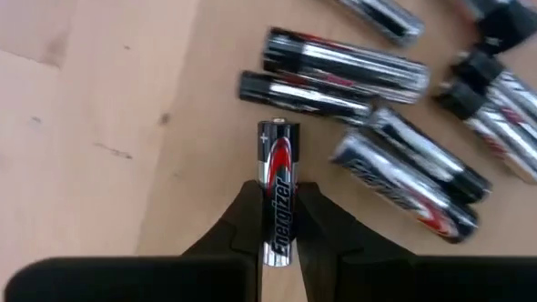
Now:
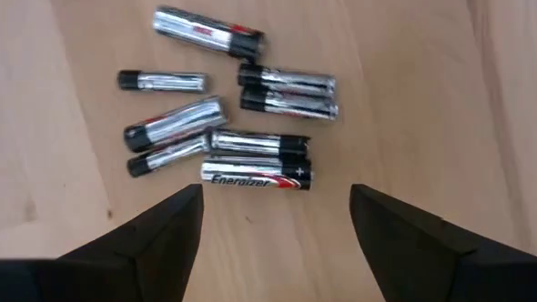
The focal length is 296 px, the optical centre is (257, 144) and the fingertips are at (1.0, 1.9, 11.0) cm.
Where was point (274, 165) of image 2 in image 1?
[436, 194]
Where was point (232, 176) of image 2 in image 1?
[377, 177]
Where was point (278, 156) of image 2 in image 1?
[443, 185]
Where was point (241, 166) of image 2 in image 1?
[398, 170]
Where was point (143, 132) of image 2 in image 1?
[298, 51]
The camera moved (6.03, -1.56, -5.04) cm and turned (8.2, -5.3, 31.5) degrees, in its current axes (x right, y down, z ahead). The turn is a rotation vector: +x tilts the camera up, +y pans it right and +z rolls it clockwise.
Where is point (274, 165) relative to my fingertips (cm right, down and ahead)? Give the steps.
Match in image 1: (436, 194)
Lens distortion: small
Without the rotation = (436, 194) rotated by (-8.2, 5.3, -31.5) degrees = (488, 123)
Shift in x = 488 - 274 = 214 px
Pixels from centre = 488 - 257 = 231 px
Depth = (focal length * move right - pixels from centre * move ahead) / shift = (296 * 6.03 - 231 * (-5.04)) / 214 = (1784.88 - (-1164.24)) / 214 = 2949.12 / 214 = 13.8 cm
Right of the camera = (x - centre x) * depth / focal length = (274 - 257) * 13.8 / 296 = 0.8 cm
Down from the camera = (y - centre y) * depth / focal length = (165 - 144) * 13.8 / 296 = 1.0 cm
From the fingertips = (right, down, depth) - fingertips = (0.8, 1.0, 13.8) - (1.0, 1.9, 11.0) = (-0.2, -0.9, 2.8) cm
Between the fingers? no
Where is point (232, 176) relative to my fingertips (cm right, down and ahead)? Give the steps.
Match in image 1: (377, 177)
Lens distortion: small
Without the rotation = (377, 177) rotated by (-8.2, 5.3, -31.5) degrees = (422, 141)
Shift in x = 422 - 232 = 190 px
Pixels from centre = 422 - 257 = 165 px
Depth = (focal length * move right - pixels from centre * move ahead) / shift = (296 * 6.03 - 165 * (-5.04)) / 190 = (1784.88 - (-831.6)) / 190 = 2616.48 / 190 = 13.8 cm
Right of the camera = (x - centre x) * depth / focal length = (232 - 257) * 13.8 / 296 = -1.2 cm
Down from the camera = (y - centre y) * depth / focal length = (176 - 144) * 13.8 / 296 = 1.5 cm
From the fingertips = (right, down, depth) - fingertips = (-1.2, 1.5, 13.8) - (1.0, 1.9, 11.0) = (-2.2, -0.4, 2.8) cm
Between the fingers? no
